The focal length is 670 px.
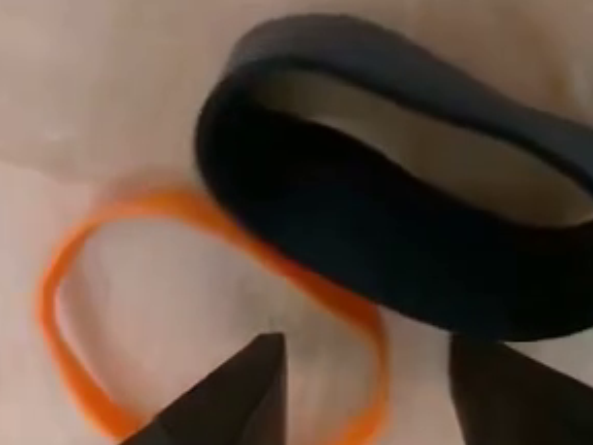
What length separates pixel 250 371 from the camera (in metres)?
0.088

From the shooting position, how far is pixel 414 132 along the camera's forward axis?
0.078 metres

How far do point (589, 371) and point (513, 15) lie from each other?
0.172 feet

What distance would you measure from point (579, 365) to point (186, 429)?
0.185 ft

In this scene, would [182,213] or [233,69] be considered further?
[182,213]

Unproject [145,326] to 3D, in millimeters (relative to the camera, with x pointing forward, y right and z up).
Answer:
(101, -23, -16)

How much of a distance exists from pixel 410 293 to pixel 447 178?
0.015 metres

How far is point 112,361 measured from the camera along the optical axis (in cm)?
10.7

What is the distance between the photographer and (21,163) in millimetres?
89

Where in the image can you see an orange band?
[204, 326]

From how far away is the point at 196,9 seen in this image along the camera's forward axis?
0.074 m

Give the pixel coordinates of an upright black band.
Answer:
(421, 209)

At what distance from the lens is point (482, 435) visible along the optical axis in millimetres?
92

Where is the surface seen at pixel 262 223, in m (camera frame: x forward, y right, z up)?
(0.076, -0.004, 0.000)

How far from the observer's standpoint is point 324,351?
9.9cm

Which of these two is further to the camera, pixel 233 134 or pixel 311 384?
pixel 311 384

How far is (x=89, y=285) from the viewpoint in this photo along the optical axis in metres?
0.099
